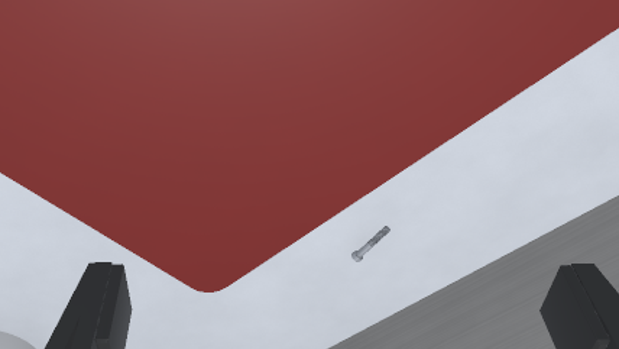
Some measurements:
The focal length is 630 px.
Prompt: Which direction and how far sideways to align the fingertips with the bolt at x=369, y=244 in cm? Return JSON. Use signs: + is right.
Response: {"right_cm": 6.4}

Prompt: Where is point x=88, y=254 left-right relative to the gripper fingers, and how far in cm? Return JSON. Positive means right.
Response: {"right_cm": -12.3}

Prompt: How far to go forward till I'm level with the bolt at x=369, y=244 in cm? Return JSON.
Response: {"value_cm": 22.8}

